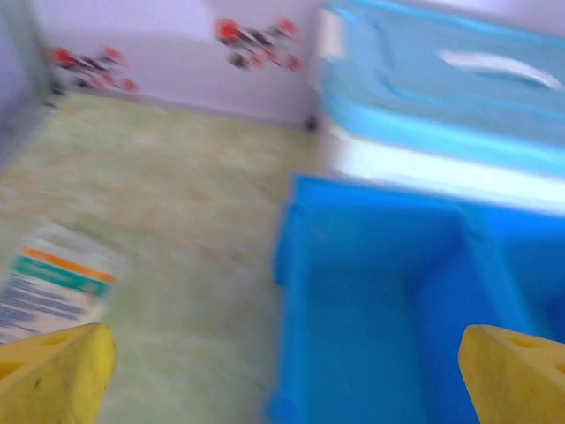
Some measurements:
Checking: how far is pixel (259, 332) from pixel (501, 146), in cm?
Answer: Roughly 24.3 centimetres in a straight line.
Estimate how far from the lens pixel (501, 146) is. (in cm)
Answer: Looks like 24.1 centimetres.
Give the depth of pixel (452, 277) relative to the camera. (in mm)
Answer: Roughly 285 millimetres.
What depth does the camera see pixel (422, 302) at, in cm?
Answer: I'd say 32.2 centimetres.
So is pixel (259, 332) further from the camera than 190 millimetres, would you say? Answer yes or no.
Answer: Yes.
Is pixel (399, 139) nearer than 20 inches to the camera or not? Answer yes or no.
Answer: Yes.
